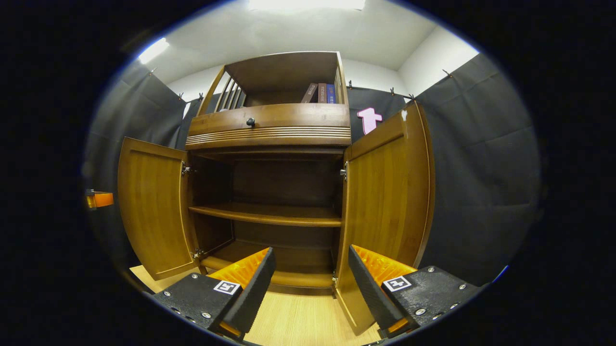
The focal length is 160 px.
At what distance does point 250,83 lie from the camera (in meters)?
0.751

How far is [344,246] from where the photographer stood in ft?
1.293

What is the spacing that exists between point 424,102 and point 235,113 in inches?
54.07

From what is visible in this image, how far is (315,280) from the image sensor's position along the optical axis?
458 millimetres

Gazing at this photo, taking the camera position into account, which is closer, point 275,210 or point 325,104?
point 325,104

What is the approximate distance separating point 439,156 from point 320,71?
3.250ft

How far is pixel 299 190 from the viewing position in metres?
0.800

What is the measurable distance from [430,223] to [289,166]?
744mm

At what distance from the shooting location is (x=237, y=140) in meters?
0.419

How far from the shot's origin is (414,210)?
0.140 meters

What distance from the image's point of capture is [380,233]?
0.699ft

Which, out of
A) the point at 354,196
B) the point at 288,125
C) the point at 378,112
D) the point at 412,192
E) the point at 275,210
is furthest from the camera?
the point at 378,112

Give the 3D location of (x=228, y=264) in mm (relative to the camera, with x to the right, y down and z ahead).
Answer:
(-337, 417, 476)

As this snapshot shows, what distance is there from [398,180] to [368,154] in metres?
0.114

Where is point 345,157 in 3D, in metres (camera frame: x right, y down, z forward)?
(0.101, -0.059, 0.422)

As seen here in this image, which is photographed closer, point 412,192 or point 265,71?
point 412,192

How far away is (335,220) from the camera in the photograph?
1.490ft

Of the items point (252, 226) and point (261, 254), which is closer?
point (261, 254)

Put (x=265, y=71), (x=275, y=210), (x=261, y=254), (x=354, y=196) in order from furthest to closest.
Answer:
(x=265, y=71), (x=275, y=210), (x=354, y=196), (x=261, y=254)

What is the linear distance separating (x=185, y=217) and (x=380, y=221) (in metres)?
0.613

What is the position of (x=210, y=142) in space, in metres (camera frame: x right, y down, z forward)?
(-0.330, -0.130, 0.424)

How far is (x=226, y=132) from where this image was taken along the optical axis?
1.398ft
